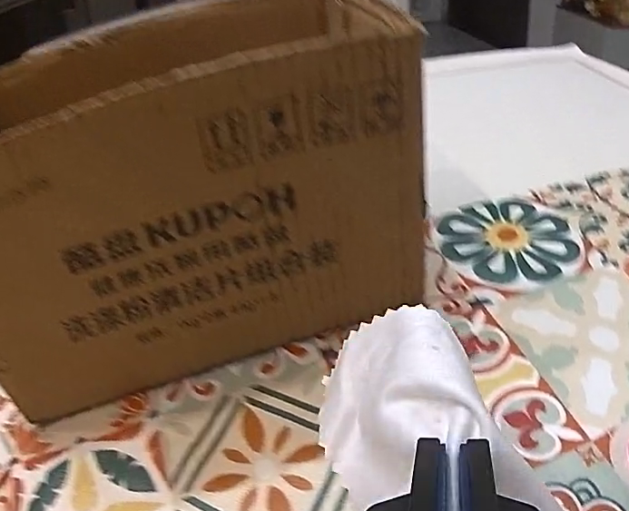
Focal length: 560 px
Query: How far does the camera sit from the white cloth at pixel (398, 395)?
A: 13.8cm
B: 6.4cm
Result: A
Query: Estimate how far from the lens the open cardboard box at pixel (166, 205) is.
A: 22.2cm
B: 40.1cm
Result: A
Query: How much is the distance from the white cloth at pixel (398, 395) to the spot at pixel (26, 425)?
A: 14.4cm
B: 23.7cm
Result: B
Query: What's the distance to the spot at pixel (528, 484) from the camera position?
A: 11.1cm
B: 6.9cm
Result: A
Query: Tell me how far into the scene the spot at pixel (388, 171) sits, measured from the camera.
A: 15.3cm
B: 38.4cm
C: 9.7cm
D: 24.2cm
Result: D
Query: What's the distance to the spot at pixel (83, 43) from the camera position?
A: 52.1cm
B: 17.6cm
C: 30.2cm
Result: C
